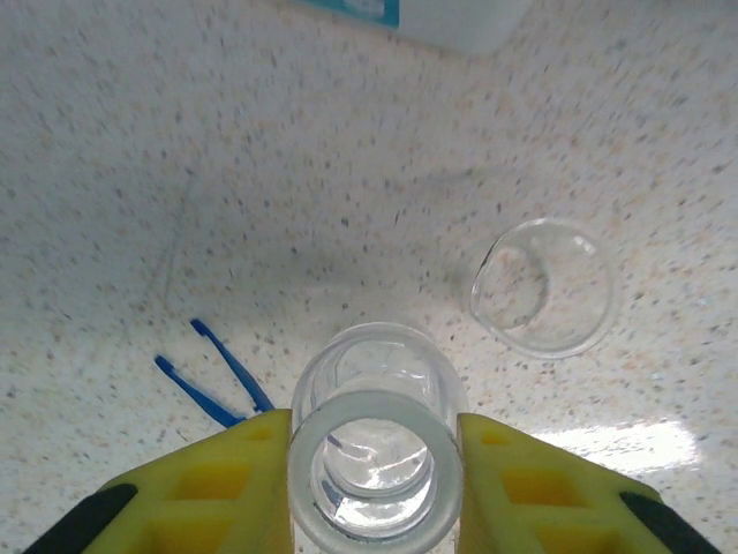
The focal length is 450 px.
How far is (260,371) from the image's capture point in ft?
0.702

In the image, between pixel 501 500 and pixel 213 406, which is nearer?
pixel 501 500

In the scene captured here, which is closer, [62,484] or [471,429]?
[471,429]

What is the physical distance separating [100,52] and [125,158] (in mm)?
55

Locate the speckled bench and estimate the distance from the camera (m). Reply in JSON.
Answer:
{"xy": [232, 174], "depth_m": 0.217}

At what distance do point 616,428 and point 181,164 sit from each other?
242 millimetres

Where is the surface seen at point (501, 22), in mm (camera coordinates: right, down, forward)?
(63, -122, 213)

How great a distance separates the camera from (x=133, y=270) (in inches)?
8.56

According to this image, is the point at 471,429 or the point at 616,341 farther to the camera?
the point at 616,341

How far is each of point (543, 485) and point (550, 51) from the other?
0.690 ft

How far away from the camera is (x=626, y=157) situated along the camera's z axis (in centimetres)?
21.0

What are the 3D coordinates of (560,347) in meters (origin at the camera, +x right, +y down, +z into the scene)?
(0.090, 0.033, 0.209)

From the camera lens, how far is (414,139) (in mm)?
214

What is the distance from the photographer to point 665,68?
0.690ft

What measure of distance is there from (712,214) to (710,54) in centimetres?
7.5

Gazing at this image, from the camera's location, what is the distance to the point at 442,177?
0.213 metres

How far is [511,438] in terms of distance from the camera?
7.8 cm

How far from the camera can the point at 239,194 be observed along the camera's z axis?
0.216 meters
